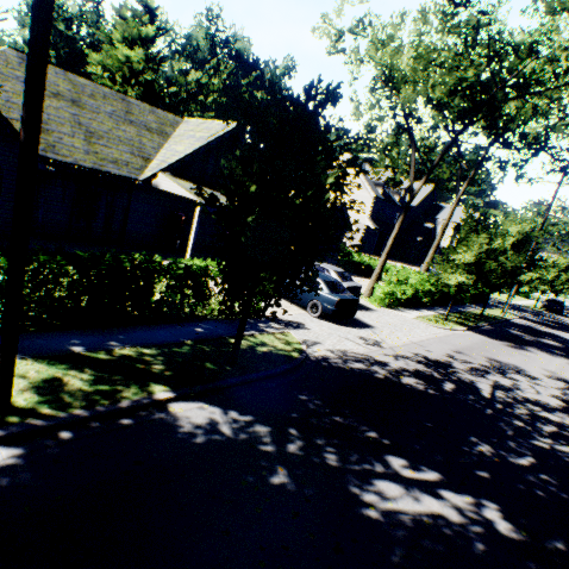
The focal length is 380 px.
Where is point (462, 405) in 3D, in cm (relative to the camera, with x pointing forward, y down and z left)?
(1091, 341, -496)

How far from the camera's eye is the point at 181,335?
10.0 metres

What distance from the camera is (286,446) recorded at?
22.0ft

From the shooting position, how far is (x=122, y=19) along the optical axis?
4985 cm

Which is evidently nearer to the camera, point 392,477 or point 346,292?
point 392,477

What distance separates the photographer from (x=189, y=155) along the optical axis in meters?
20.2

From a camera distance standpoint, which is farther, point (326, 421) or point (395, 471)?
point (326, 421)

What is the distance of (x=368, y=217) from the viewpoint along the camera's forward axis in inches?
1835

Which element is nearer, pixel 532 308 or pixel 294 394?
pixel 294 394

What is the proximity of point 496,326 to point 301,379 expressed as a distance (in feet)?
72.1

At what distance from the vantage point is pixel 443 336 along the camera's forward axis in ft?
62.2

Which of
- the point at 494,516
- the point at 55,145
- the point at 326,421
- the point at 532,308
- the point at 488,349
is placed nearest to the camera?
the point at 494,516

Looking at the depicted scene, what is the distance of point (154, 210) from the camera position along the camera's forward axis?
797 inches

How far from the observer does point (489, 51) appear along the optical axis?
1804cm

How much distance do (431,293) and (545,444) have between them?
60.5 ft

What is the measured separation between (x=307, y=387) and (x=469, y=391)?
6.07 meters

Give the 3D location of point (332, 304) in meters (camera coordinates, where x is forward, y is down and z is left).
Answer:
(15.25, 0.80, -1.87)

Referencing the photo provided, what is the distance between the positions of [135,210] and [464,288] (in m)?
18.0

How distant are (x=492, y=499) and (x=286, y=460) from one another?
12.6 ft

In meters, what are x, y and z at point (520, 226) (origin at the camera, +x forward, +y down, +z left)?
(27.18, -3.88, -16.02)

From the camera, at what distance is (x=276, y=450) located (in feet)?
21.4

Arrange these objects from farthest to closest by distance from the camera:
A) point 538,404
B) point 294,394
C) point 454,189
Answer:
point 454,189 → point 538,404 → point 294,394

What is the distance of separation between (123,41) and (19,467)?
58093 mm
